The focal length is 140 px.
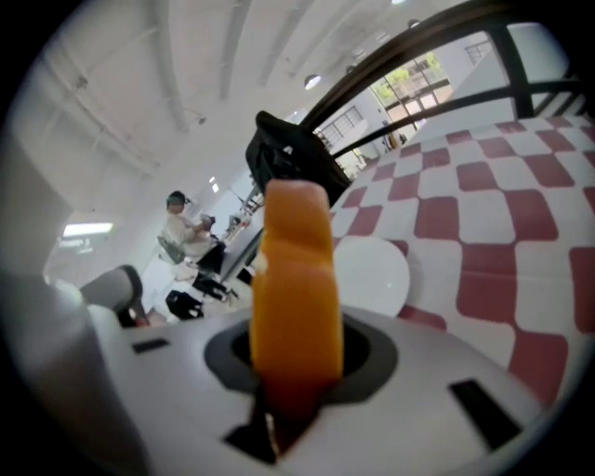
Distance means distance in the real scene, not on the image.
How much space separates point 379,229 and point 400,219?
0.123 ft

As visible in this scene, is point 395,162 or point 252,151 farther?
point 252,151

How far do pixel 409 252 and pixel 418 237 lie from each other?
2.6 cm

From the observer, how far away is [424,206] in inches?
6.94

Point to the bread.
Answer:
(293,287)

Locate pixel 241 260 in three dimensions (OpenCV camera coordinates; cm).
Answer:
(-38.2, 17.3, 86.3)

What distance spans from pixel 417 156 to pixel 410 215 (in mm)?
195

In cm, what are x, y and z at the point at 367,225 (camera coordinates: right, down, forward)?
(12.7, -1.6, 24.9)

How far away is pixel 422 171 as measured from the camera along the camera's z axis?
0.706 ft

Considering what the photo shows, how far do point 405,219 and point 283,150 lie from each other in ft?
1.257

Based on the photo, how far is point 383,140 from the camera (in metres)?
5.001

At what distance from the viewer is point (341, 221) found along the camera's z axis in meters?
0.318

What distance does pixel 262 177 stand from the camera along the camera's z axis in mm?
668

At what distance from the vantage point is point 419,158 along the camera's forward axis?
241mm

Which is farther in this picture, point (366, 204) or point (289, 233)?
point (366, 204)

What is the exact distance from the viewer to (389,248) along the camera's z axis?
171 millimetres

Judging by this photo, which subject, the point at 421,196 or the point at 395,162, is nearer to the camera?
the point at 421,196

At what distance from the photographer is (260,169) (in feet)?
2.109
